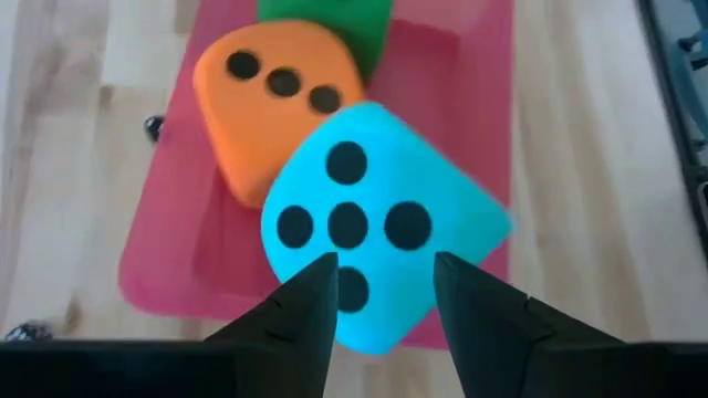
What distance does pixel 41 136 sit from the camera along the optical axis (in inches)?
9.10

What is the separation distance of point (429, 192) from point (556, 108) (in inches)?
8.67

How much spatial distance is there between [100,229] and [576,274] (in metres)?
0.33

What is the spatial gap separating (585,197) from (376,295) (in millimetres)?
222

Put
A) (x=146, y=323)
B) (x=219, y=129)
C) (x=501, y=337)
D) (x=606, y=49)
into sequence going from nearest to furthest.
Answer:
(x=501, y=337) → (x=219, y=129) → (x=146, y=323) → (x=606, y=49)

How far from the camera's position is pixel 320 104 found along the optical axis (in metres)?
0.17

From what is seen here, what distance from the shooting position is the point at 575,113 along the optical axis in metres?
0.29

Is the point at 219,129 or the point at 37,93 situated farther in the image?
the point at 37,93

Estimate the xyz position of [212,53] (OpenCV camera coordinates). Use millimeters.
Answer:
(-71, -73, 175)

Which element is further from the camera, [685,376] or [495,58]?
[495,58]

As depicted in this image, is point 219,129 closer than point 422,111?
Yes

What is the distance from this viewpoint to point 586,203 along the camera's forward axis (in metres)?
0.27

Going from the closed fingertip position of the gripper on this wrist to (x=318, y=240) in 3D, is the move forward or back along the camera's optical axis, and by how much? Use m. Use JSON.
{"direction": "forward", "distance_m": 0.036}

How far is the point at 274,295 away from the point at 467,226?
0.08 metres

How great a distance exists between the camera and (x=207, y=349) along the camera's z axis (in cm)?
3.4

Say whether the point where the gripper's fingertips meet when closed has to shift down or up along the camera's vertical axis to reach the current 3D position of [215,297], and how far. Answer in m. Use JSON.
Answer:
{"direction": "down", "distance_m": 0.040}

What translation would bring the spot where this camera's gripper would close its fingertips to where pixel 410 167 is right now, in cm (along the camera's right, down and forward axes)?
(1.0, -3.2, 2.7)

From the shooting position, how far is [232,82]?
0.17m

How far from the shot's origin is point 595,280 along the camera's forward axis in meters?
0.26

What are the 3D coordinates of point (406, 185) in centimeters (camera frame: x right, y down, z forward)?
(1.9, -0.7, 13.7)

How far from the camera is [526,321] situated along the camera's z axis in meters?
0.06

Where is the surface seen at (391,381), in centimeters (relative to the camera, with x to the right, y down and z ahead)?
(2.1, 11.3, 22.4)

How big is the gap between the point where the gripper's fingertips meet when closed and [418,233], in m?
0.03

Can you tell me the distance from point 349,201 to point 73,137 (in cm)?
21.0

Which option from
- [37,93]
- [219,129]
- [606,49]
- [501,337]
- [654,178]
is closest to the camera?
[501,337]

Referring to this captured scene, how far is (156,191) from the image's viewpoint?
17.6cm

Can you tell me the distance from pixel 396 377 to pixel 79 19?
0.33 m
